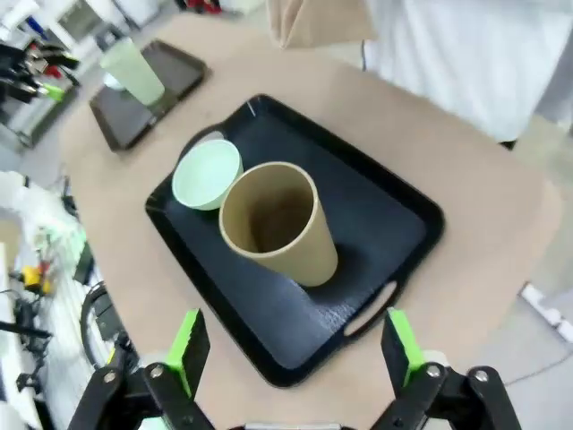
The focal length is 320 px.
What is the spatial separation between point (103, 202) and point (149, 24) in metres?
3.639

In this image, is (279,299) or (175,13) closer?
(279,299)

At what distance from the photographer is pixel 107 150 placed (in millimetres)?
682

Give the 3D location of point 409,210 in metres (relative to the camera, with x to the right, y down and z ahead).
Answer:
(0.155, -0.017, 0.394)

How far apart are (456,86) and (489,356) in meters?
1.021

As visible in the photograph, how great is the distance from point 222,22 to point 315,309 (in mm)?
779

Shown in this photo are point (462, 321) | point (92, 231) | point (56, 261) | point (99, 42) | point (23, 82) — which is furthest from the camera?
point (99, 42)

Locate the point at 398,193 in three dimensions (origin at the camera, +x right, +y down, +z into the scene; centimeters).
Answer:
(14.3, -3.9, 40.1)

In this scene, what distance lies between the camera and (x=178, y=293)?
18.13 inches

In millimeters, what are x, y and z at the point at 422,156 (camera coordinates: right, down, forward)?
(188, -94, 423)

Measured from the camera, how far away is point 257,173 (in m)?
0.290

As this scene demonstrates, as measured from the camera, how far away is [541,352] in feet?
2.904

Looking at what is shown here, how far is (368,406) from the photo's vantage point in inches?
12.41

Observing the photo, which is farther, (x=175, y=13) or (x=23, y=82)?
(x=175, y=13)

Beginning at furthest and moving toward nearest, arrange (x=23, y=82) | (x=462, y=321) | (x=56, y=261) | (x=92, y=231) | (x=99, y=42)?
(x=99, y=42) → (x=56, y=261) → (x=92, y=231) → (x=23, y=82) → (x=462, y=321)

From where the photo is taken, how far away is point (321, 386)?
341mm

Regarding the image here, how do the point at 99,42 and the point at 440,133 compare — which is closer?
the point at 440,133

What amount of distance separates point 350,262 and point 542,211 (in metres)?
0.273

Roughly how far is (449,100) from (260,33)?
1.545 feet

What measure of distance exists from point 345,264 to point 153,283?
0.990ft

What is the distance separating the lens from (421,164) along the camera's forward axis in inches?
16.45

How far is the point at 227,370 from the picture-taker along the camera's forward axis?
39.1cm

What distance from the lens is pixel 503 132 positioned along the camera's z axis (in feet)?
1.348
